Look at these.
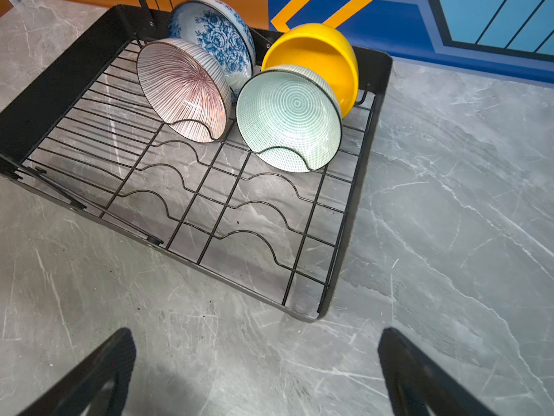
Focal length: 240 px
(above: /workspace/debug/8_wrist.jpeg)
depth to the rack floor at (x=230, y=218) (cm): 27.8
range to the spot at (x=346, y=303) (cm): 24.4
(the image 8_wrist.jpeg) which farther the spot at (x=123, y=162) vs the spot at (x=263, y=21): spot at (x=263, y=21)
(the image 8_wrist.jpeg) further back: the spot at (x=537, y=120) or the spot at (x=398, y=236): spot at (x=537, y=120)
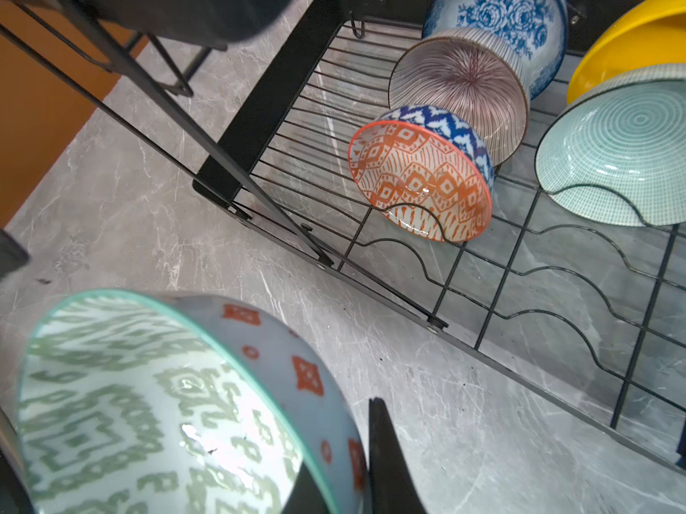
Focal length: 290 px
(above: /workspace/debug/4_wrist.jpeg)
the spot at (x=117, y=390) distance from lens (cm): 11.4
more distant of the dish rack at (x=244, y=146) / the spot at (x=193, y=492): dish rack at (x=244, y=146)
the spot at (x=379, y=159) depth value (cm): 25.2
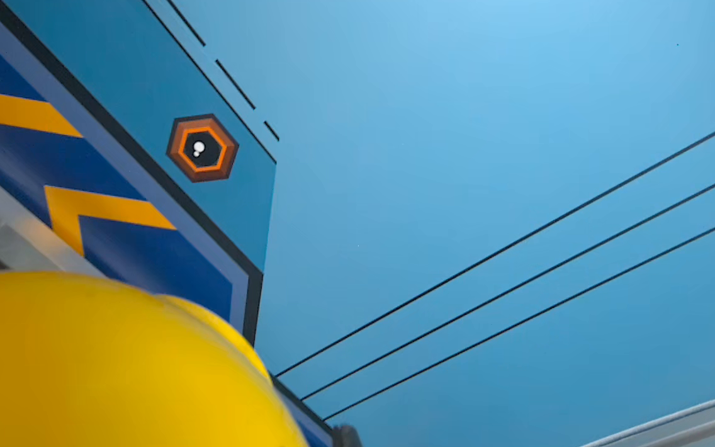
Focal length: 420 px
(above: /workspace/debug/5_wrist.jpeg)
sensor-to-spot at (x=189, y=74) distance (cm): 24.2
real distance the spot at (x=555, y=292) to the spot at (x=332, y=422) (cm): 23.1
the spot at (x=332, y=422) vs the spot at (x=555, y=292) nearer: spot at (x=555, y=292)
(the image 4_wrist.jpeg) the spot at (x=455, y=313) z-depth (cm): 24.6
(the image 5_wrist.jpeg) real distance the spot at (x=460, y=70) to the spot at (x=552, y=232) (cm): 13.5
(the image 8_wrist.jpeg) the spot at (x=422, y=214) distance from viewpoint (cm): 28.0
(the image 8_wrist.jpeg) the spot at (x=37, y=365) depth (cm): 22.2
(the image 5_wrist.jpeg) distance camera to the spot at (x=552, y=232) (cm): 31.9
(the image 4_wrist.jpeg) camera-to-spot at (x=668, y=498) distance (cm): 17.8
